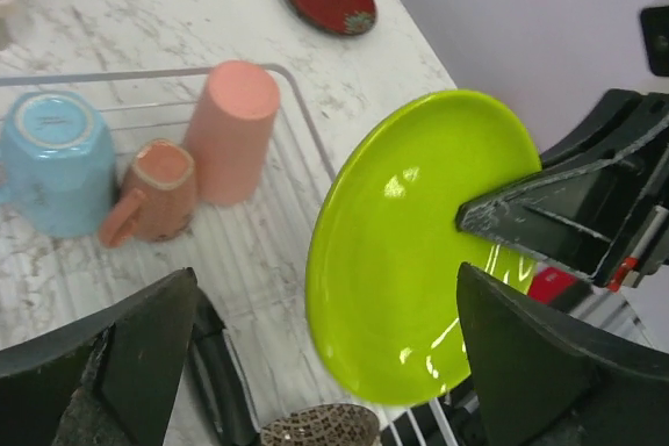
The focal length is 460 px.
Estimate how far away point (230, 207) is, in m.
0.49
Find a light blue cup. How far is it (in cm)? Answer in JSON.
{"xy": [54, 150], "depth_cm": 30.6}
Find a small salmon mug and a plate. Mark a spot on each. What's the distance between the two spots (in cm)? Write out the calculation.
Small salmon mug: at (152, 211), depth: about 37.6 cm
Plate: at (387, 252), depth: about 22.1 cm
Offset in the image plane: about 17.6 cm
Depth offset = 37.6 - 22.1 = 15.5 cm
Distance = sqrt(offset in the image plane^2 + depth offset^2) = sqrt(17.6^2 + 15.5^2) = 23.5 cm
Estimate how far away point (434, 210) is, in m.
0.23
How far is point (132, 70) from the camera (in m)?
0.51
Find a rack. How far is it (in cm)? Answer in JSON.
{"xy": [23, 283], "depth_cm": 38.1}
